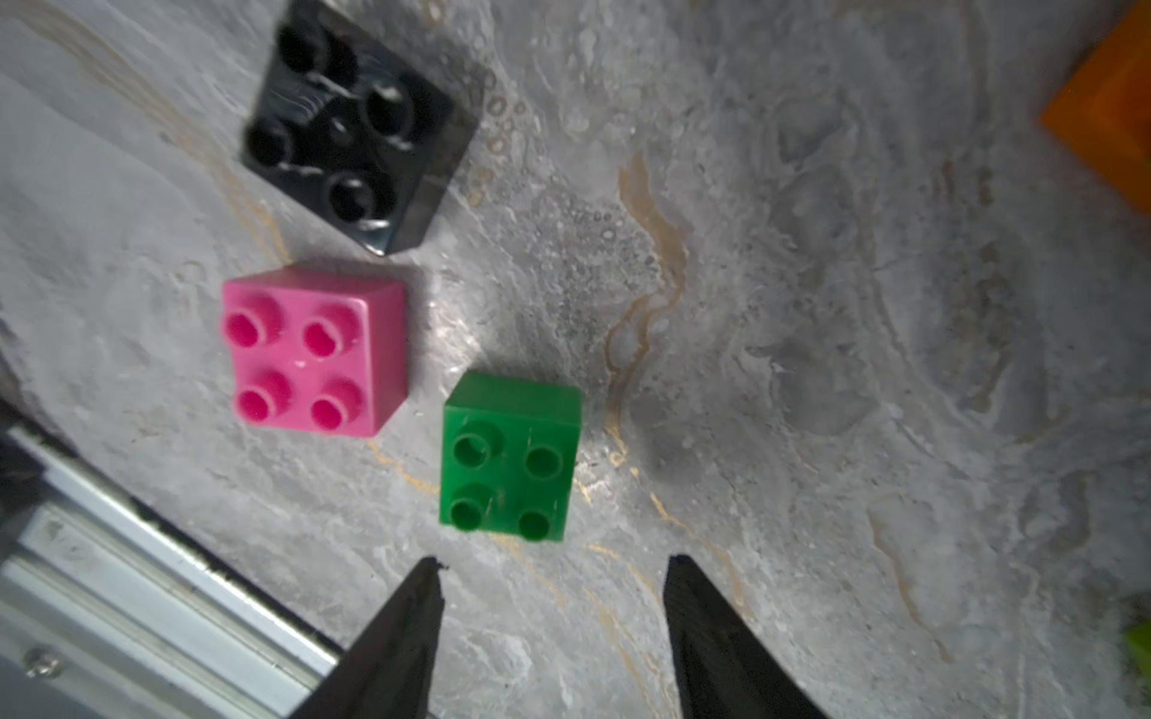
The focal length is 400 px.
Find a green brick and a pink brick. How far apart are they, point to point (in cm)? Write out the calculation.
Green brick: pixel (509, 420), depth ≈ 9.0 cm
Pink brick: pixel (313, 333), depth ≈ 8.7 cm
Gap in the image plane ≈ 4.5 cm
Depth gap = 9.0 − 8.7 = 0.3 cm
Total distance = √(gap in the image plane² + depth gap²) = √(4.5² + 0.3²) = 4.5 cm
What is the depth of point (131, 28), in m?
0.09
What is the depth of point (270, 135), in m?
0.08
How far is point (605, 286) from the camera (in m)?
0.10
